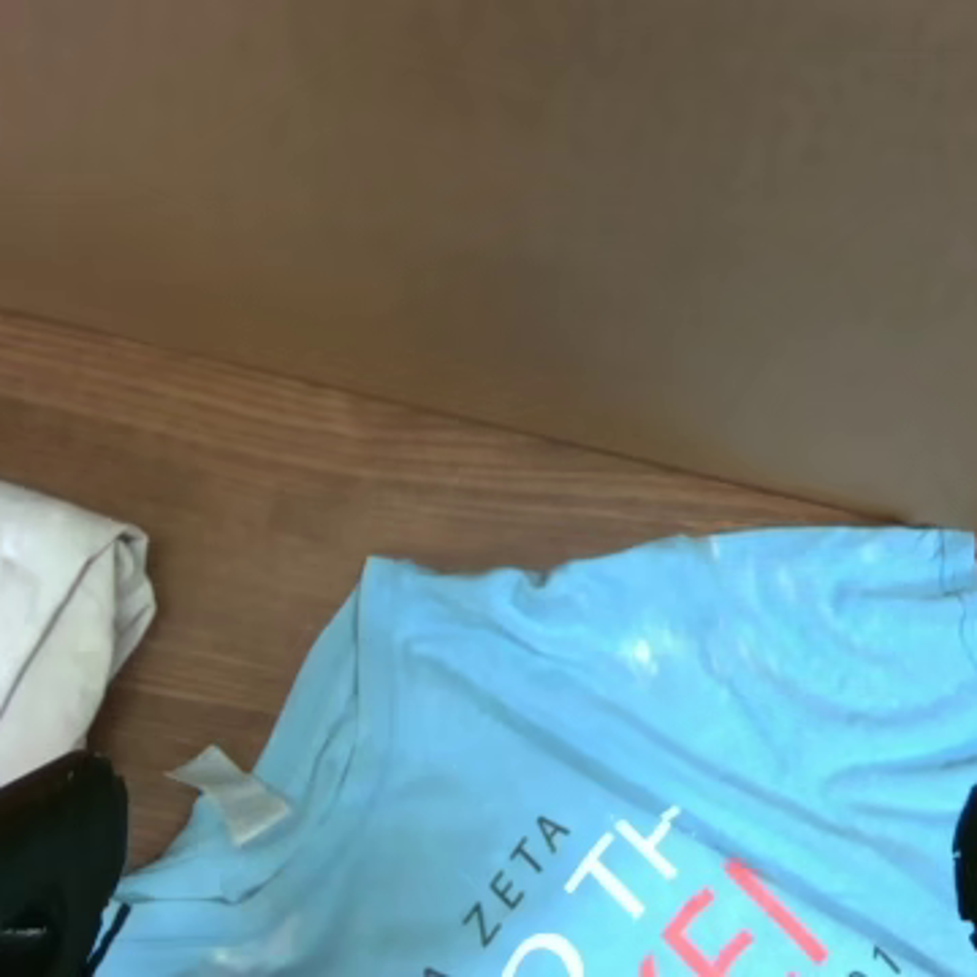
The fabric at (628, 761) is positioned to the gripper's right.
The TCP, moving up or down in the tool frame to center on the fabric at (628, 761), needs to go 217 mm down.
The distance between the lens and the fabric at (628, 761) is 404 mm.
